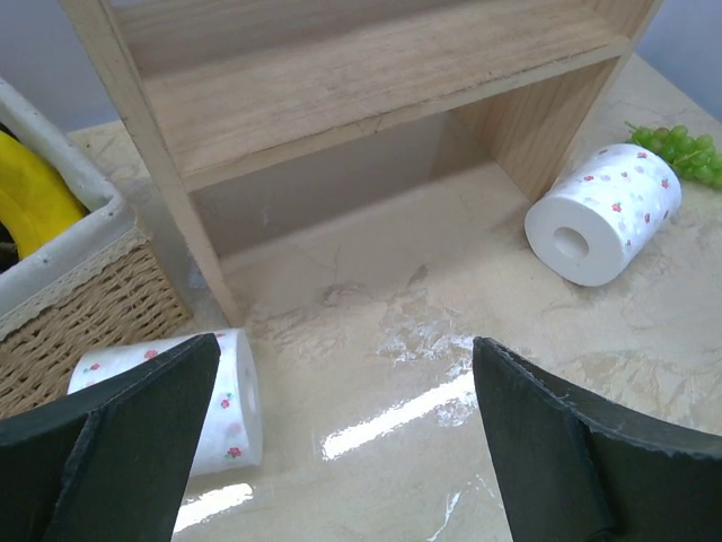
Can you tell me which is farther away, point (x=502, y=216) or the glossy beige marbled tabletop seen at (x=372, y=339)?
point (x=502, y=216)
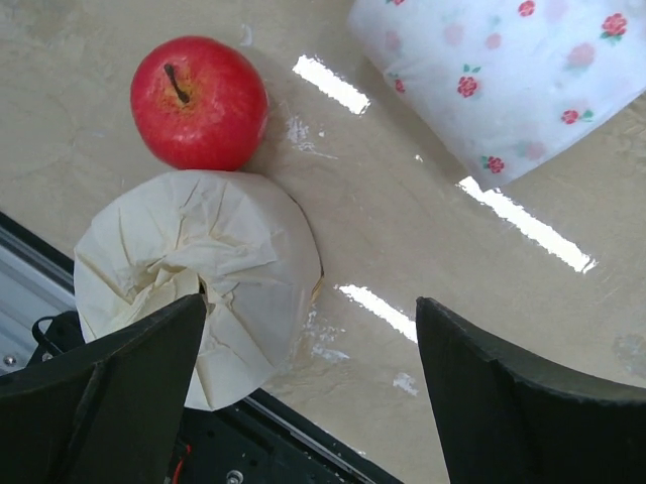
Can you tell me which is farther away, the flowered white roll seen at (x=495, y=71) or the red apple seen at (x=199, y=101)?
the red apple
